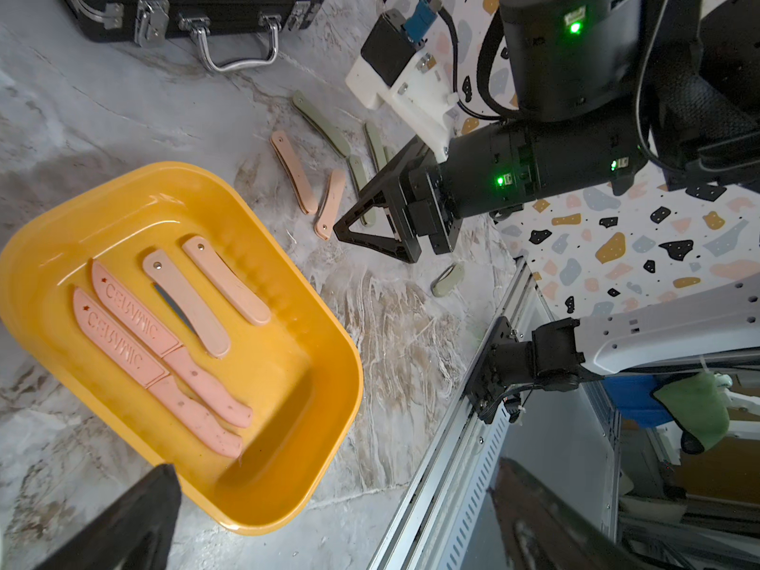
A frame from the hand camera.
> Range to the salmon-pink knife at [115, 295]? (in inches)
9.4 inches
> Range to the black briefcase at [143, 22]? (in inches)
10.9 inches
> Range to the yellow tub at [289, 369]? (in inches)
12.5 inches
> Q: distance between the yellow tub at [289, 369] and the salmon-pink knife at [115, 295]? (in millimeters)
158 millimeters
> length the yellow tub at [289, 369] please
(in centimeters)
24.0 centimeters
